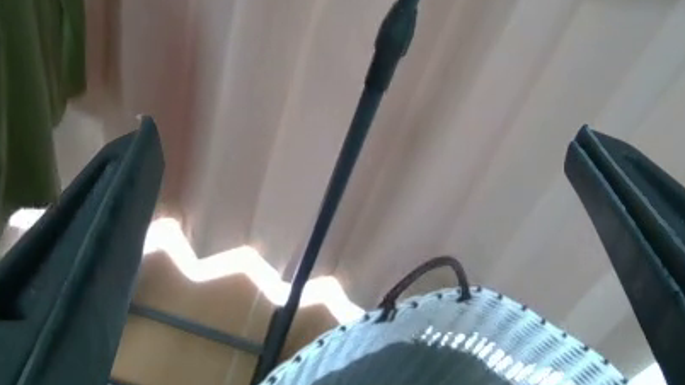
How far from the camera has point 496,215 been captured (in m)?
1.085

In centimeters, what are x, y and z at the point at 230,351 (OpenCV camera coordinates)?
(-22.0, 30.7, 109.8)

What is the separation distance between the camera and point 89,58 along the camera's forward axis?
89.8 centimetres

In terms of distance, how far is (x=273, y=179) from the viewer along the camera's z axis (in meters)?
1.050

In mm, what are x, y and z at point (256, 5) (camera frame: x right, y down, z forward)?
(-126, -269, 796)

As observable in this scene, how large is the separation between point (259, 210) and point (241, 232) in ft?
0.273

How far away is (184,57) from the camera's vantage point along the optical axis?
0.876m

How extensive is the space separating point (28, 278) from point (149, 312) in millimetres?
1026

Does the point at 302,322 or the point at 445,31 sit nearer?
the point at 445,31

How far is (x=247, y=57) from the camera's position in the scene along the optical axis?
863 mm

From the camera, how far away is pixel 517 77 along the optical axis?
0.849m

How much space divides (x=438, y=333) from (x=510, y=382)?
0.147 meters

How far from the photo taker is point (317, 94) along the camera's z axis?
89.7cm

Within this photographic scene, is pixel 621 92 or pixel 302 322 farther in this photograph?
pixel 302 322

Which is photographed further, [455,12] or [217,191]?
[217,191]

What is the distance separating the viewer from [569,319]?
1220 mm

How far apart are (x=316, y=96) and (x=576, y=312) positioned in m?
0.735

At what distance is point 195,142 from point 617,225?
921 millimetres

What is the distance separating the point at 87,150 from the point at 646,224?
3.536 ft

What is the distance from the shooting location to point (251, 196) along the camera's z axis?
43.32 inches

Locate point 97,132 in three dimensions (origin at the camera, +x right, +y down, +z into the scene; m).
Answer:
(-0.453, -0.112, 1.019)
